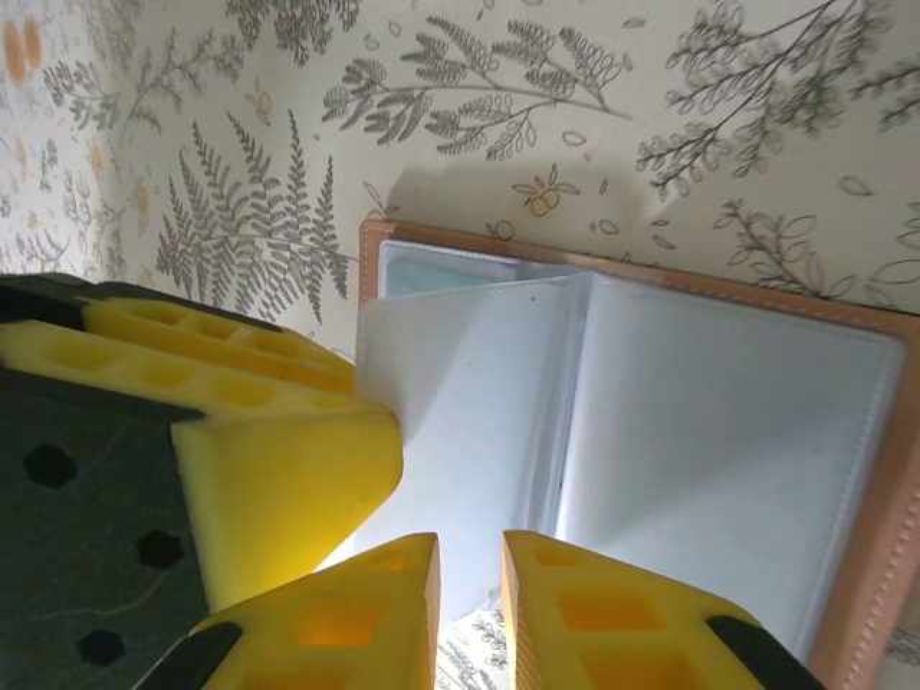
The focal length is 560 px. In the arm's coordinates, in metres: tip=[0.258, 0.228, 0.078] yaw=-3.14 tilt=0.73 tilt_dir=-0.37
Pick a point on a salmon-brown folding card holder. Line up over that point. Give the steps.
Salmon-brown folding card holder: at (710, 431)
Where the gripper would land: (618, 455)
Error right in the picture ≈ 0.020 m
Error up in the picture ≈ 0.010 m
Picture right, in the arm's axes = (cos(yaw), sin(yaw)) = (cos(-3.14), sin(-3.14)) = (-1.000, -0.002)
Picture up, in the arm's axes = (-sin(yaw), cos(yaw)) = (0.002, -1.000)
Move = error right * picture right + error up * picture up = 0.020 * (-1.000, -0.002) + 0.010 * (0.002, -1.000) = (-0.020, -0.010) m
Target = tip + move = (0.258, 0.228) + (-0.020, -0.010) = (0.238, 0.218) m
Distance to move = sqrt((-0.020)^2 + (-0.010)^2) = 0.022 m
Lined up before the move (within 0.02 m)? 0.022 >= 0.02, so no
